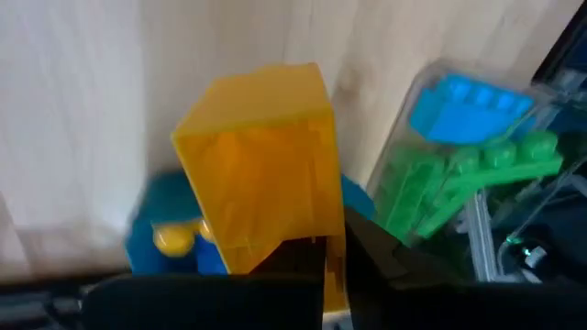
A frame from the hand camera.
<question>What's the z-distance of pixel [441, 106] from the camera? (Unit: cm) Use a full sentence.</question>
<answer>Pixel [441, 106] sits 24.9 centimetres from the camera.</answer>
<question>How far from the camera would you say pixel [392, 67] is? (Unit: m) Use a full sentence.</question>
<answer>Relative to the camera, pixel [392, 67] sits at a depth of 0.250 metres.</answer>
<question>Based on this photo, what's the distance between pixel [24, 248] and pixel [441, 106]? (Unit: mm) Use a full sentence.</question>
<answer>The distance of pixel [24, 248] from pixel [441, 106] is about 368 millimetres.</answer>
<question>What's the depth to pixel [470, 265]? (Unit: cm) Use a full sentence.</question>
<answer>Seen from the camera, pixel [470, 265] lies at a depth of 37.8 centimetres.</answer>
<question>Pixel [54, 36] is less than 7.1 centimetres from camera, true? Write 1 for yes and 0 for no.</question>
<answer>0</answer>
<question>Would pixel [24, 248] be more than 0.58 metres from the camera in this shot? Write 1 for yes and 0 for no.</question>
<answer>0</answer>
